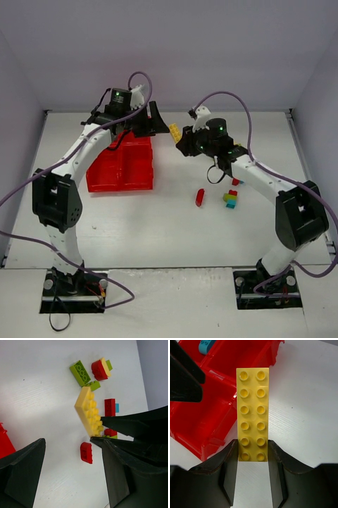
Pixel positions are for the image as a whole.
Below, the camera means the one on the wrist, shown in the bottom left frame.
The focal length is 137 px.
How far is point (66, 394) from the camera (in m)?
0.379
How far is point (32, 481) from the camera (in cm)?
11.1
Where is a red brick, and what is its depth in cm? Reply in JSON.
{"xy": [86, 452], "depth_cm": 39.7}
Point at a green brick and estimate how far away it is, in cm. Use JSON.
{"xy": [80, 373], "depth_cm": 37.7}
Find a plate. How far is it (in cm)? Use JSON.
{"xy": [89, 411], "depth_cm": 16.6}
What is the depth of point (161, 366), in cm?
58.3
